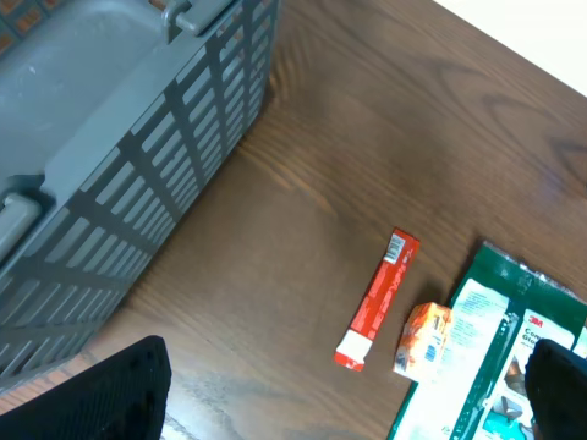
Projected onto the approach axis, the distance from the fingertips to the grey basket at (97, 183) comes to 11.6 centimetres.
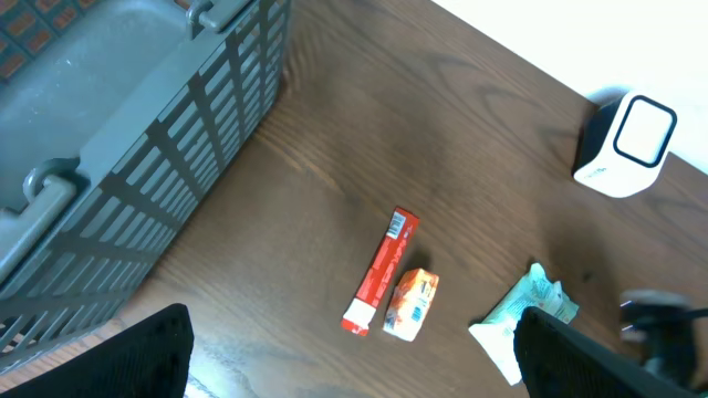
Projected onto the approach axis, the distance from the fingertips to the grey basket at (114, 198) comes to 11.7 centimetres.
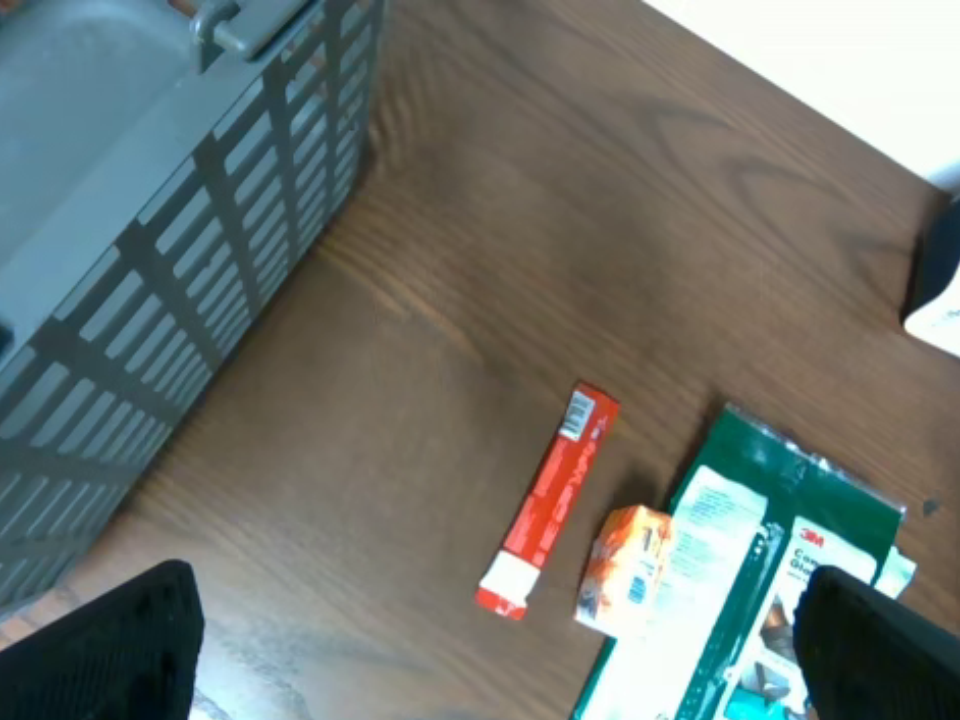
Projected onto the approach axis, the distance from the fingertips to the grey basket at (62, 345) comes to 11.4 centimetres.
